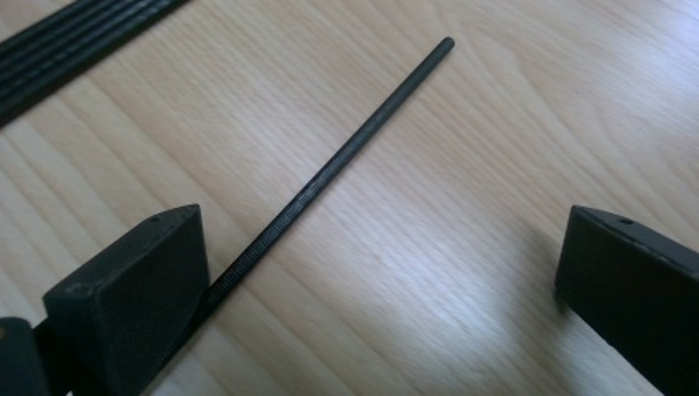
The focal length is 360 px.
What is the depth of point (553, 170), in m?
0.106
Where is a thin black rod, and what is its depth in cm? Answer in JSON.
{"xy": [271, 235], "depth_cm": 9.8}
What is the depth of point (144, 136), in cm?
11.1
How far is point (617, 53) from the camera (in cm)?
12.3
